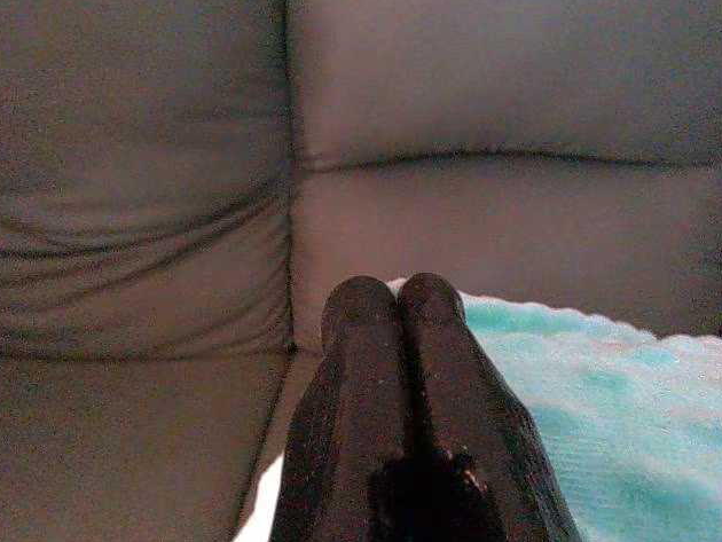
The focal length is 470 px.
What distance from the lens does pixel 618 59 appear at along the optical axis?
1.596 ft

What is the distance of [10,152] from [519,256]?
612 mm

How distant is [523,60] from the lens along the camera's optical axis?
49.0 cm

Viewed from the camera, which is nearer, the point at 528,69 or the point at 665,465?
the point at 665,465

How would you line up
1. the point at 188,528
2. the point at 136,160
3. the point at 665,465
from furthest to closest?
the point at 136,160, the point at 188,528, the point at 665,465

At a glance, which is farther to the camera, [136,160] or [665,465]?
[136,160]

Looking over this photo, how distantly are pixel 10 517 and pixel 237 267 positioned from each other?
34.2cm

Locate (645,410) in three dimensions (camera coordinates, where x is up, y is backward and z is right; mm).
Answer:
(-29, -97, 59)

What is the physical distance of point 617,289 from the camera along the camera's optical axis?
0.576m

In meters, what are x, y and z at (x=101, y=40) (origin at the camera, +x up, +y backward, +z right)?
(0.242, -0.489, -0.273)

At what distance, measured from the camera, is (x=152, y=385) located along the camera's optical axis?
0.583 meters

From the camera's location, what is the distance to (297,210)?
63.3 centimetres

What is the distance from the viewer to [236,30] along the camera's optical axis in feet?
1.688

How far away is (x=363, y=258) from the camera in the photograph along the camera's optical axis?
0.600 metres

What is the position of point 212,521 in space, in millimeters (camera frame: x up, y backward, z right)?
(-243, -452, -144)

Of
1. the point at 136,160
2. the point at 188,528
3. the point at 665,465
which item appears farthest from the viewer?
the point at 136,160

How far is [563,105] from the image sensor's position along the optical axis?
0.517 meters

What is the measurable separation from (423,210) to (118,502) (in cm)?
45.9

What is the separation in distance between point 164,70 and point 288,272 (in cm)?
28.4

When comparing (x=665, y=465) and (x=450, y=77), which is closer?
(x=665, y=465)

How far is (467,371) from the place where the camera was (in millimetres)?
65

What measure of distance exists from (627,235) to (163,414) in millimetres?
600

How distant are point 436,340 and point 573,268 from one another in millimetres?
560
